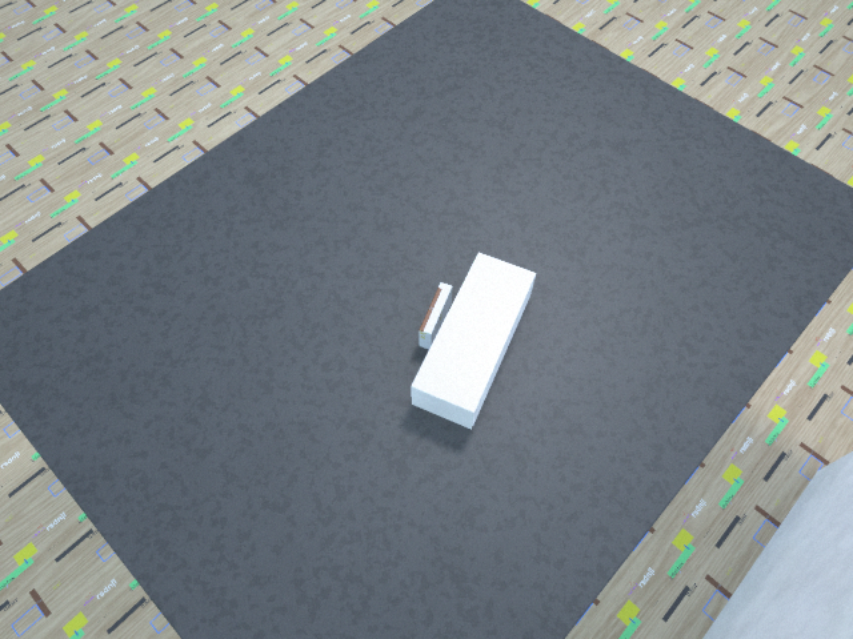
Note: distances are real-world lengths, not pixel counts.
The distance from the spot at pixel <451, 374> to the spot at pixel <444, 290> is 4.5 inches.
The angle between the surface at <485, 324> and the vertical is 90°.
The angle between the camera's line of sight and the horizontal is 61°.
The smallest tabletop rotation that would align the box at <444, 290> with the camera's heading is 22°.
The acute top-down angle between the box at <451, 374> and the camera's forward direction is 25°.
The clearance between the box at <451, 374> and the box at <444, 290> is 0.3 inches.
